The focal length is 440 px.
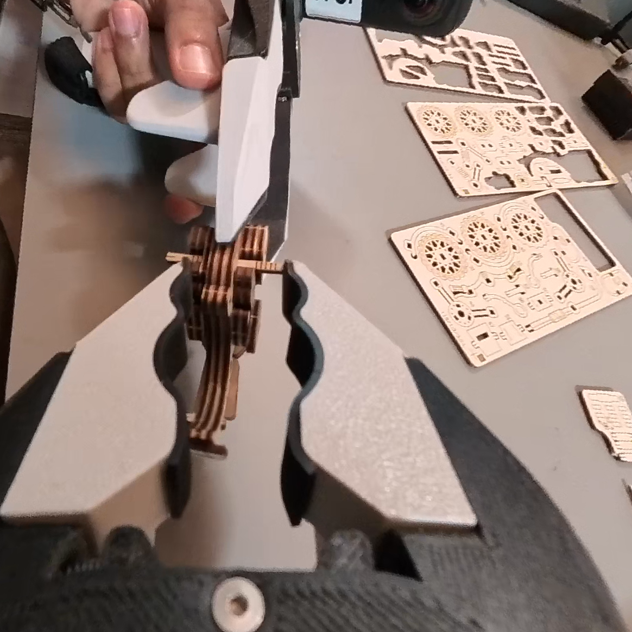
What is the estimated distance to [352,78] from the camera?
340 millimetres

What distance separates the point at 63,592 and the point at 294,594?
2.7 cm

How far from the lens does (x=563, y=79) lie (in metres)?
0.46

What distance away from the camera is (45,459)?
0.212 feet

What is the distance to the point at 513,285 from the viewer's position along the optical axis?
0.30 meters

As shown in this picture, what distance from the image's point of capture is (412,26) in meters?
0.22

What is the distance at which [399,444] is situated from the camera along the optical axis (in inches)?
3.07

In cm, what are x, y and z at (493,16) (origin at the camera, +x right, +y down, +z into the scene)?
(17.1, -30.4, 47.1)

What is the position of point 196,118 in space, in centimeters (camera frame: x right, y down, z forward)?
(-4.5, -7.3, 15.3)

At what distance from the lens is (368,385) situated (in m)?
0.09

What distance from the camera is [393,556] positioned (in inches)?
2.68

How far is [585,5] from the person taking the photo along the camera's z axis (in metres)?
0.50

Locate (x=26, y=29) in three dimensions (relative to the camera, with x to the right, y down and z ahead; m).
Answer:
(-0.497, -0.493, 0.656)
